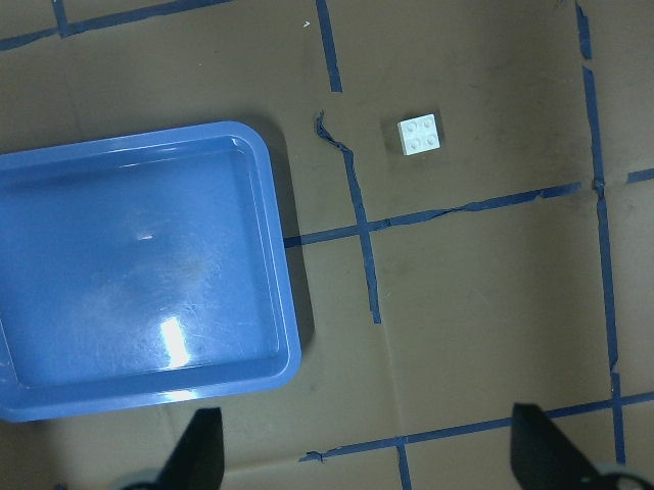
To grasp the blue tray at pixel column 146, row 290, the jaws have to slide left.
Looking down the gripper's axis, the fingertips are behind the blue tray by 0.328m.
